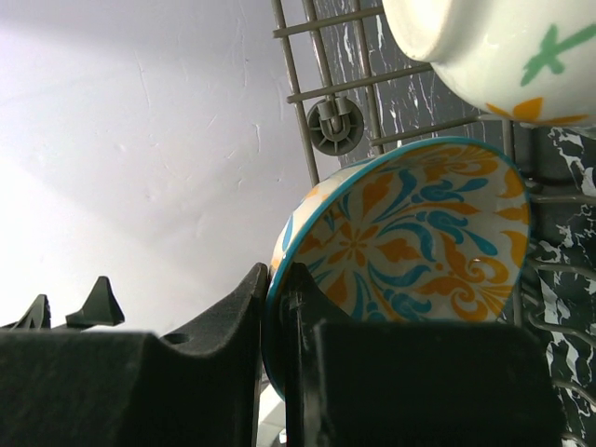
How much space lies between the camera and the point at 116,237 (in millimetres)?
792

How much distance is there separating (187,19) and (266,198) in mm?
365

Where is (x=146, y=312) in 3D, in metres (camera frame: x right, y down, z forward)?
(-0.361, 0.203, 0.866)

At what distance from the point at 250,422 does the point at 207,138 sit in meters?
0.700

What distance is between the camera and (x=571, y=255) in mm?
147

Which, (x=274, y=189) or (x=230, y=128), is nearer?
(x=230, y=128)

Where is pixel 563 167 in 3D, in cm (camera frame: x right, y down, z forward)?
(10.3, -2.3, 14.1)

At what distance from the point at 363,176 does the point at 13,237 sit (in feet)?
2.976

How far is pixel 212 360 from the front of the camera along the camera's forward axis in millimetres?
46

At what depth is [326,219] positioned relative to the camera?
15.8cm

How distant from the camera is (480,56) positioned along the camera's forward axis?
0.259 ft

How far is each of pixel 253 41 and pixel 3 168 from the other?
21.88 inches

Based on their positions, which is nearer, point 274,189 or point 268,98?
point 268,98

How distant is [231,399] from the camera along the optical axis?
0.199 ft

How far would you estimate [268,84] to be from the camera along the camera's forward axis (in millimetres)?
702

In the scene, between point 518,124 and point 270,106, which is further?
point 270,106

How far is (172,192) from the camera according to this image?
0.764 metres
